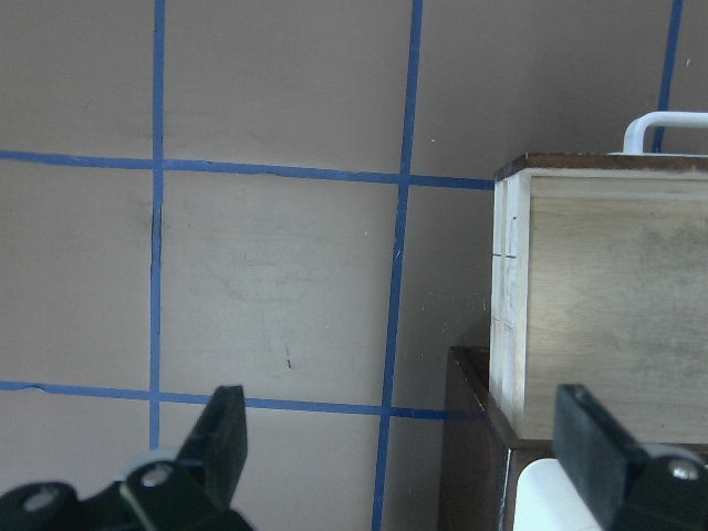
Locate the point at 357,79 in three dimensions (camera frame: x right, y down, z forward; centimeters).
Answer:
(-0.5, -17.5, 48.9)

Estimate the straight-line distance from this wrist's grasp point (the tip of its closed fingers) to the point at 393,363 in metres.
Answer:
0.373

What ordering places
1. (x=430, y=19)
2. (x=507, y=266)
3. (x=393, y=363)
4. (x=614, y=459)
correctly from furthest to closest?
(x=393, y=363) > (x=430, y=19) > (x=507, y=266) > (x=614, y=459)

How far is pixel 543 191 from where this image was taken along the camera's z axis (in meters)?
0.375

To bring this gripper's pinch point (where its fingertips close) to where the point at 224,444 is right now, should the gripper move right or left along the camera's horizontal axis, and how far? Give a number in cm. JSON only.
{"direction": "left", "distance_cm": 4.5}

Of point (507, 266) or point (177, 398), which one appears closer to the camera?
point (507, 266)

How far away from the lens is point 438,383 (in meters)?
0.529

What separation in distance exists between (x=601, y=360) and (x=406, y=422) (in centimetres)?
21.6

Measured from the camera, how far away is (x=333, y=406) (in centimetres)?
53.3

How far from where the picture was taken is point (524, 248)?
343mm

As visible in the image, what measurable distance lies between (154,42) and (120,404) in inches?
14.23

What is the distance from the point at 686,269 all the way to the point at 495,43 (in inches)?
10.23

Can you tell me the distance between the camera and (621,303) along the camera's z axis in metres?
0.392

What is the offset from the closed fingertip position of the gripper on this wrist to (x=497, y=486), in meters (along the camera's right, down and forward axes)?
(0.075, 0.104, 0.172)

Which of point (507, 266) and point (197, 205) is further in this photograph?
point (197, 205)

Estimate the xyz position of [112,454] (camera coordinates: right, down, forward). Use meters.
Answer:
(-0.263, 0.200, 0.542)

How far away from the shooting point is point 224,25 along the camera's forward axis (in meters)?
0.483

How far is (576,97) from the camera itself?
48.9 cm

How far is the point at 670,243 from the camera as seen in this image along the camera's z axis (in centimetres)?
39.1

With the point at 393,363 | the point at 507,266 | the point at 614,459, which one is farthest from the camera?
the point at 393,363

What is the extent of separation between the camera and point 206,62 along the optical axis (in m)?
0.487

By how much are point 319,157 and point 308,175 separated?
0.020m

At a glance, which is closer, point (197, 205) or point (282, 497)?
point (197, 205)

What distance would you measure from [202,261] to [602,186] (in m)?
0.364

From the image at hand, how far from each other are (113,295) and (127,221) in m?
0.077

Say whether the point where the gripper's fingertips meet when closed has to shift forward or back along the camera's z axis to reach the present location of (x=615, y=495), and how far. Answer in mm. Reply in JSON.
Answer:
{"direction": "back", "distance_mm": 78}

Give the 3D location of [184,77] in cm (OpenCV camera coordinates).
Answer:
(-16.9, -17.6, 49.0)
